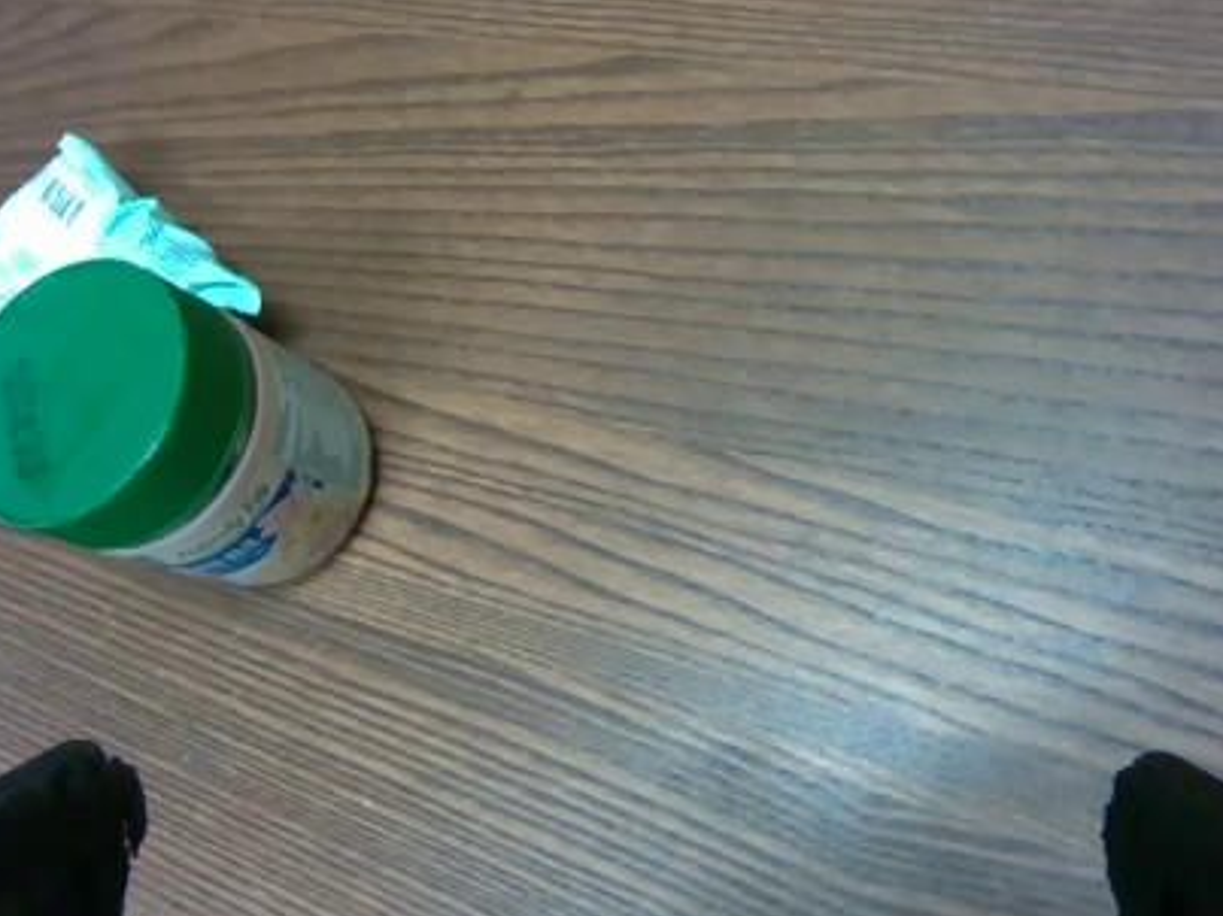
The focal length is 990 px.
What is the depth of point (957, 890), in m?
0.220
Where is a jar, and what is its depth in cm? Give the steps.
Pixel: (159, 444)
Endpoints: (132, 555), (201, 300)
Span in the image = √((201 − 132)² + (555 − 300)²) = 264 px
Actual span ≈ 6.1 cm
Distance = focal length × actual span ÷ span in the image = 990 × 6.1 ÷ 264 = 22.9 cm
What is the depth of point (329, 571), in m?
0.288
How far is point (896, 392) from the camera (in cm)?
25.8
